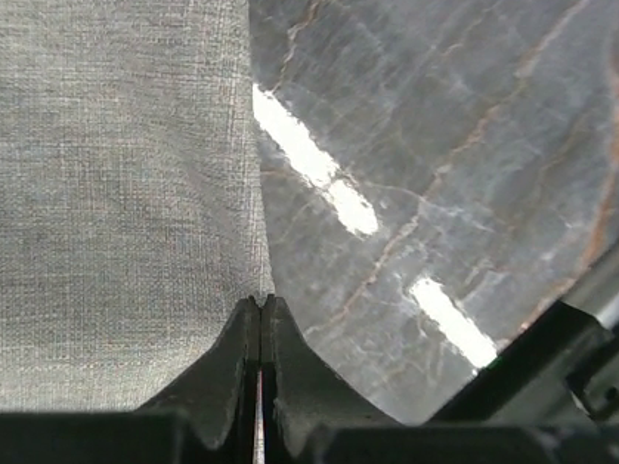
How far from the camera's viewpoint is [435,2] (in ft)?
0.583

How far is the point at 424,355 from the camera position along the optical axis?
0.219m

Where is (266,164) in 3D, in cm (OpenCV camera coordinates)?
(-1.3, -2.0, 17.5)

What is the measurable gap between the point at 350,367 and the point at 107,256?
96mm

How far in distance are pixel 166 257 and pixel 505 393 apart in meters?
0.156

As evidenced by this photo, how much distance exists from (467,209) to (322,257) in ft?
0.179

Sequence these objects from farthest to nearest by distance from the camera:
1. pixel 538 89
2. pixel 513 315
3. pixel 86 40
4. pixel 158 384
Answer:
pixel 513 315 → pixel 538 89 → pixel 158 384 → pixel 86 40

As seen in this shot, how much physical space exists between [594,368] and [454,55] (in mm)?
144

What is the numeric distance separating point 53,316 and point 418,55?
0.134 m

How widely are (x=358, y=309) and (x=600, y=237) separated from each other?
0.102m

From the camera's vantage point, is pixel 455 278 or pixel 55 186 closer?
pixel 55 186

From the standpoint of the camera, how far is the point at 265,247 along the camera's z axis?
0.162 meters

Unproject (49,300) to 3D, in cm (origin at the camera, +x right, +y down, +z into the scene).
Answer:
(-7.4, 2.0, 15.9)

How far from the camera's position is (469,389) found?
0.771 feet

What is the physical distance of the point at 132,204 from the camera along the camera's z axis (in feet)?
0.518

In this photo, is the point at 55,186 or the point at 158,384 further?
the point at 158,384

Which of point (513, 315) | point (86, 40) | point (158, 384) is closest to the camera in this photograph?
point (86, 40)

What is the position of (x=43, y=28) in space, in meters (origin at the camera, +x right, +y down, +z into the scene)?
(-0.067, -0.051, 0.140)

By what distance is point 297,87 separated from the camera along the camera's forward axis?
0.560 feet

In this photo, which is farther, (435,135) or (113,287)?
(435,135)

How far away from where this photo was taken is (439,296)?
0.212m

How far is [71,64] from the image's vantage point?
14.5cm

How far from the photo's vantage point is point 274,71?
0.167 metres
